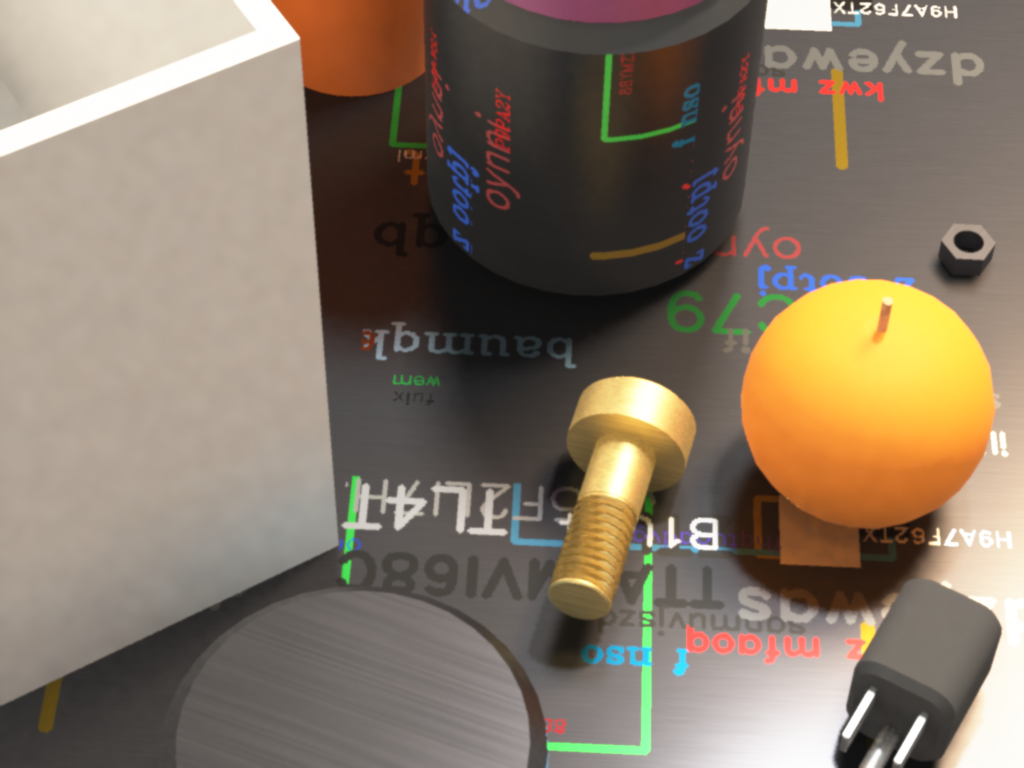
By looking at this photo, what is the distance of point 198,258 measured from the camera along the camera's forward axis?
1.630 feet

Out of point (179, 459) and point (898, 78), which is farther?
point (898, 78)

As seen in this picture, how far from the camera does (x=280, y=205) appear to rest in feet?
1.637

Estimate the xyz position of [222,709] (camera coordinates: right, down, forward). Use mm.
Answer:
(-63, 71, 529)

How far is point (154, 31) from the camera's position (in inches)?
21.04

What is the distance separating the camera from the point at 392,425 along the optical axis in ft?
2.047

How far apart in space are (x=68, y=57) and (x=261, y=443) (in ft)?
0.420

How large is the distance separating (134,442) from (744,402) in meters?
0.153

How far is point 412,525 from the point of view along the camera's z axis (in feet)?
1.981

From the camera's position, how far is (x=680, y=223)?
63.3 centimetres

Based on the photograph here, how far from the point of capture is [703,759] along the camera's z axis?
56.3cm

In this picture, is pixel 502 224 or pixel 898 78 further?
pixel 898 78

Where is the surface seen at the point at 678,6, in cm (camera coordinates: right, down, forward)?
(4.0, -9.0, 57.5)

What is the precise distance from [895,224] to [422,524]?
0.542 feet

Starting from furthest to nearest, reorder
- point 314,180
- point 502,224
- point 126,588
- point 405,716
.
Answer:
point 314,180 > point 502,224 > point 126,588 > point 405,716

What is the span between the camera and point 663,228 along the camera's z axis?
630 mm

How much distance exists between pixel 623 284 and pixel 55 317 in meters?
0.199
